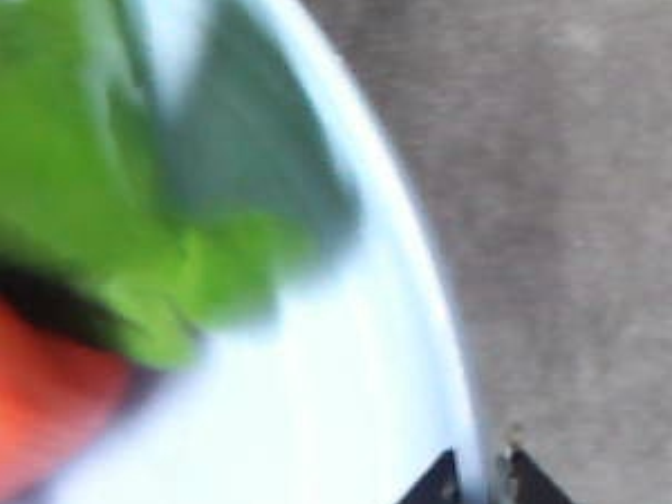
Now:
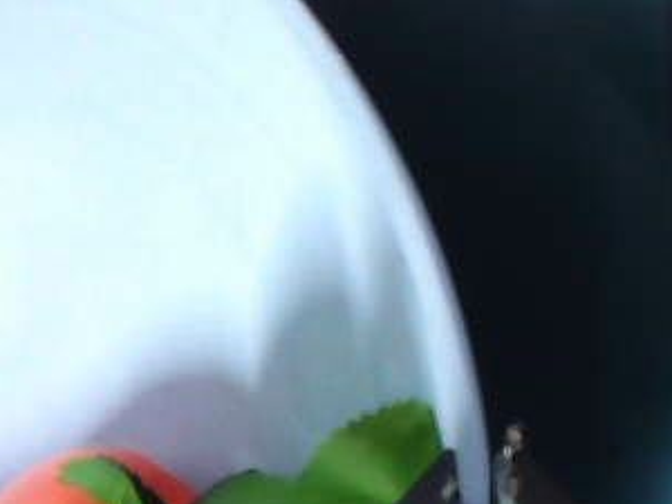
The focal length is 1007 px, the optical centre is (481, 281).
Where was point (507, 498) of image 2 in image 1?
on the gripper
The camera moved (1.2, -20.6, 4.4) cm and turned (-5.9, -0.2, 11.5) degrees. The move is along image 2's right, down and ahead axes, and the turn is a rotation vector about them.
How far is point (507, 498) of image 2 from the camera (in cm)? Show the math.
Match in image 1: it moves with the camera, so can't triangulate
Depth by eye: about 11.4 cm
